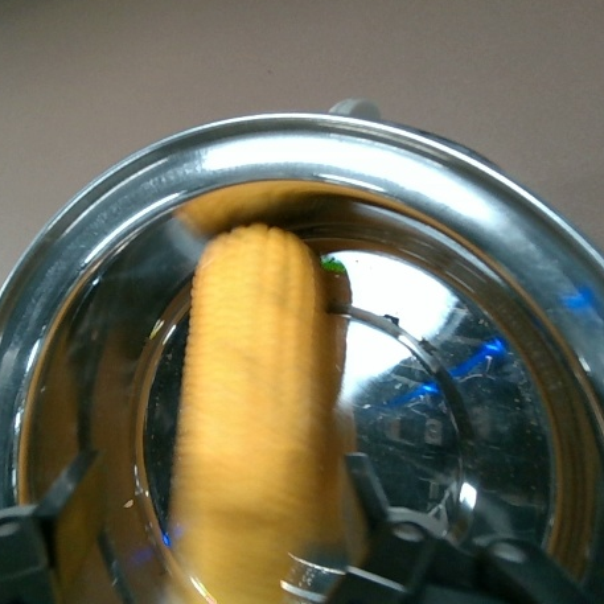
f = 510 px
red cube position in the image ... red cube not found
TCP lateral offset to the corn located at (257,393) ... 1.0 cm to the right
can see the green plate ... 0
